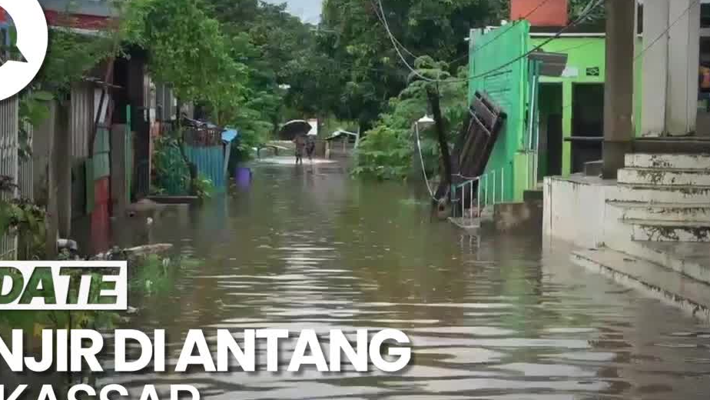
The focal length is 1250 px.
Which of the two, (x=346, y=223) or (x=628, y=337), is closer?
(x=628, y=337)

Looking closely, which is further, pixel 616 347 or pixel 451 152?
pixel 451 152

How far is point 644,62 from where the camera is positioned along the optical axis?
59.1ft

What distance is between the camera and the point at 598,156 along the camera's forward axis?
93.6ft

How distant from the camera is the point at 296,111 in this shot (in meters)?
52.8

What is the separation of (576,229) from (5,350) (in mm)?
11297

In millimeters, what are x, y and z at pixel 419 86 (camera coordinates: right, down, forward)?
(1871, -3265, 35888)

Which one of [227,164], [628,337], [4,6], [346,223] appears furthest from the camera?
[227,164]

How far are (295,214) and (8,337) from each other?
51.8ft

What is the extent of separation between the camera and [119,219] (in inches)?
893

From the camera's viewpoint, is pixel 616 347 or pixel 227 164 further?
pixel 227 164

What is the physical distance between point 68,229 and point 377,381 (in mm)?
8692

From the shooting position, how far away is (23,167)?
43.8 ft

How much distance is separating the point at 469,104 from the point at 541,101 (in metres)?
4.32

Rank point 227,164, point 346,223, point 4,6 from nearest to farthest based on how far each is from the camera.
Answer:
point 4,6
point 346,223
point 227,164

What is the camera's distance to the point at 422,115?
36.8 m

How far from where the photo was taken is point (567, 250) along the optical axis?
17852 mm

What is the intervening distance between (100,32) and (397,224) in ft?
24.5

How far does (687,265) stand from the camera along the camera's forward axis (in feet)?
45.1

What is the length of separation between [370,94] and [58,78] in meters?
30.3

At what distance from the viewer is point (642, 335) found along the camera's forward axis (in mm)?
10428

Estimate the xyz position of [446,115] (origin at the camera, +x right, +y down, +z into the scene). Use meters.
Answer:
(2.45, -2.26, 33.20)

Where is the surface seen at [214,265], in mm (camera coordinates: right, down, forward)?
(-1756, 813, 15625)
